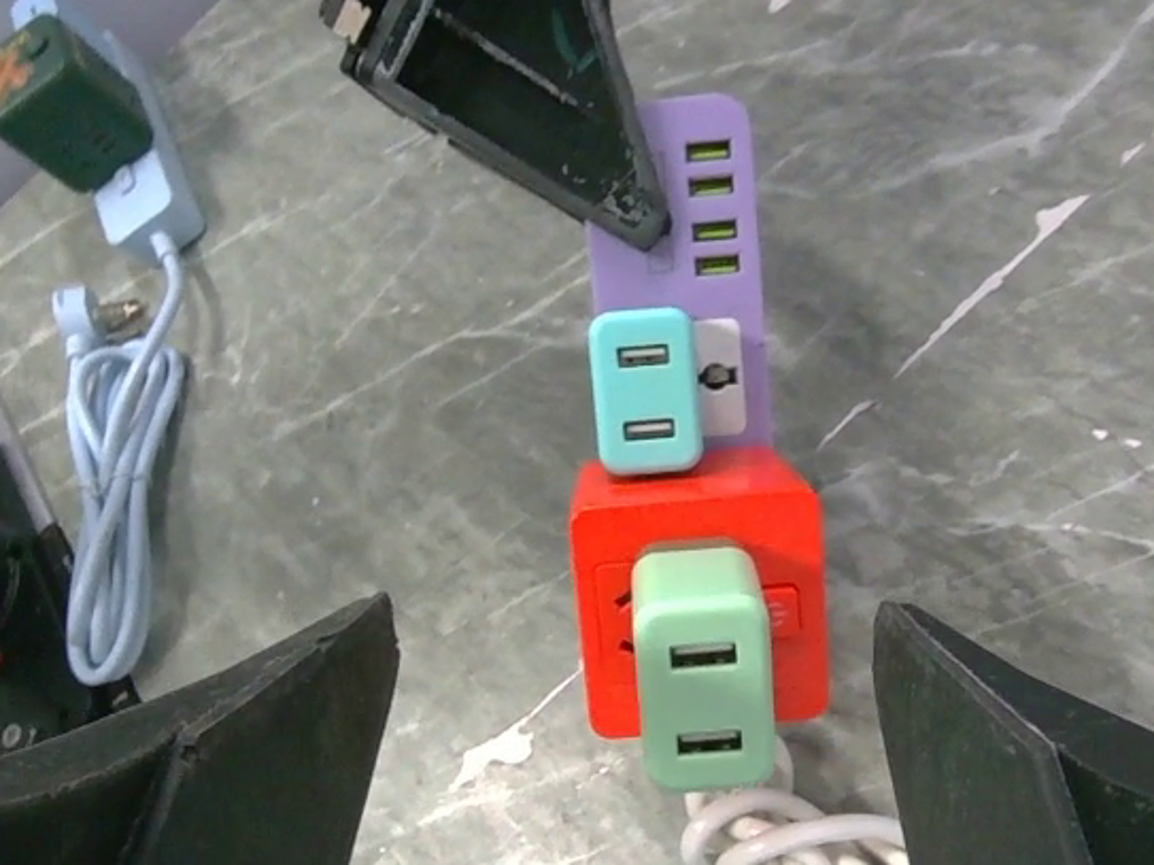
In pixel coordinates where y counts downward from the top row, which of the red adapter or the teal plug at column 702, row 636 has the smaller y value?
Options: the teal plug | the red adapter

the red adapter

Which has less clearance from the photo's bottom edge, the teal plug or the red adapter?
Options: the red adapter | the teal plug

the teal plug

